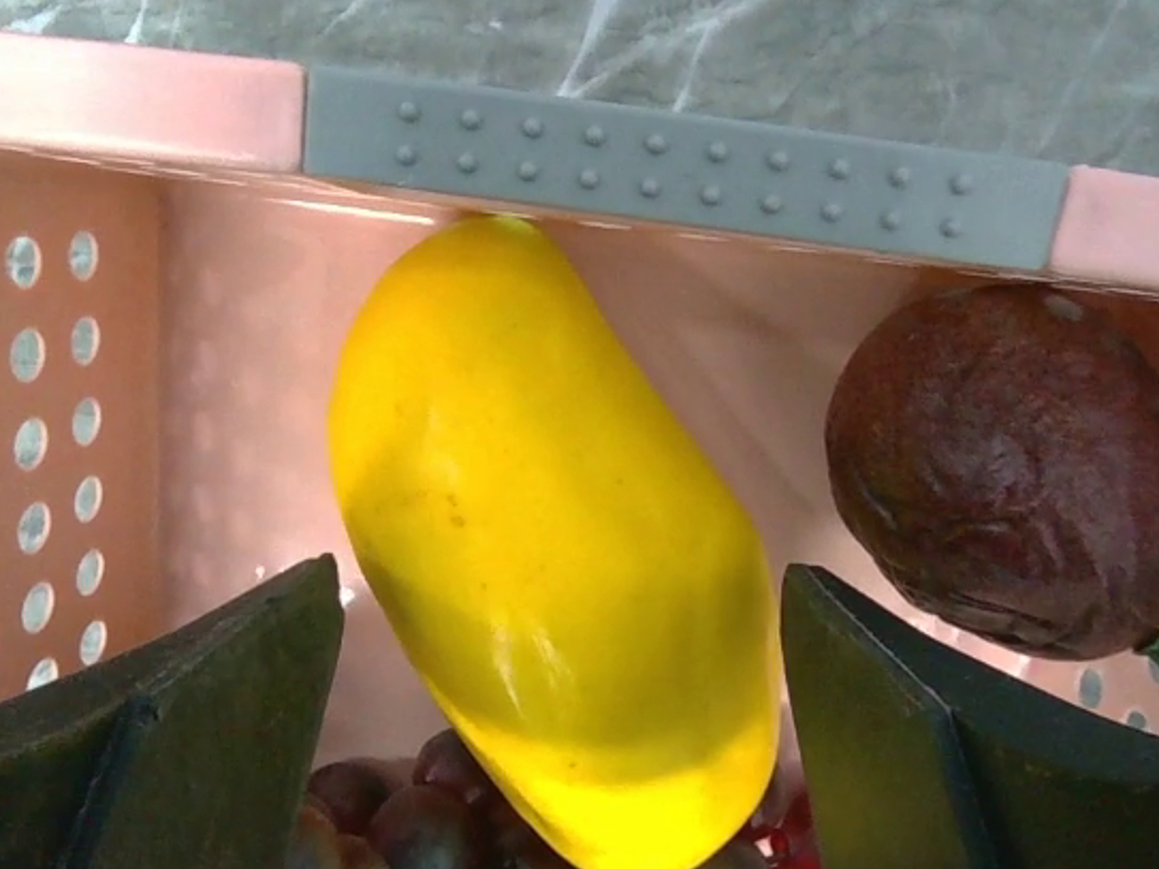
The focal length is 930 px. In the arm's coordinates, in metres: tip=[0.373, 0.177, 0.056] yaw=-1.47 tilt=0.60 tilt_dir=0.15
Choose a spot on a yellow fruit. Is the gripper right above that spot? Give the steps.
Yellow fruit: at (551, 532)
Where the gripper would land: (561, 581)
Error right in the picture ≈ 0.001 m
Error up in the picture ≈ 0.015 m
Picture right, in the arm's axes = (cos(yaw), sin(yaw)) = (cos(-1.47), sin(-1.47)) = (0.101, -0.995)
Picture up, in the arm's axes = (-sin(yaw), cos(yaw)) = (0.995, 0.101)
Move = error right × picture right + error up × picture up = 0.001 × (0.101, -0.995) + 0.015 × (0.995, 0.101) = (0.015, 0.001) m
Goal = tip + move = (0.373, 0.177) + (0.015, 0.001) = (0.388, 0.178) m
Length of the move = √(0.015² + 0.001²) = 0.015 m
Lined up (within 0.02 m)? 0.015 < 0.02, so yes
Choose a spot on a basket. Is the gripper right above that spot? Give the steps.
Basket: at (43, 261)
Where the gripper would land: (561, 581)
Error right in the picture ≈ -0.083 m
Error up in the picture ≈ 0.050 m
Picture right, in the arm's axes = (cos(yaw), sin(yaw)) = (cos(-1.47), sin(-1.47)) = (0.101, -0.995)
Picture up, in the arm's axes = (-sin(yaw), cos(yaw)) = (0.995, 0.101)
Move = error right × picture right + error up × picture up = -0.083 × (0.101, -0.995) + 0.050 × (0.995, 0.101) = (0.041, 0.088) m
Goal = tip + move = (0.373, 0.177) + (0.041, 0.088) = (0.414, 0.265) m
Length of the move = √(0.041² + 0.088²) = 0.097 m
Lined up (within 0.02 m)? 0.097 ≥ 0.02, so no
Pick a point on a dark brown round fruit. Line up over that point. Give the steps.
Dark brown round fruit: at (1010, 443)
Where the gripper would land: (561, 581)
Error right in the picture ≈ 0.067 m
Error up in the picture ≈ 0.024 m
Picture right, in the arm's axes = (cos(yaw), sin(yaw)) = (cos(-1.47), sin(-1.47)) = (0.101, -0.995)
Picture up, in the arm's axes = (-sin(yaw), cos(yaw)) = (0.995, 0.101)
Move = error right × picture right + error up × picture up = 0.067 × (0.101, -0.995) + 0.024 × (0.995, 0.101) = (0.031, -0.064) m
Goal = tip + move = (0.373, 0.177) + (0.031, -0.064) = (0.404, 0.113) m
Length of the move = √(0.031² + (-0.064)²) = 0.071 m
Already lined up (within 0.02 m)? 0.071 ≥ 0.02, so no
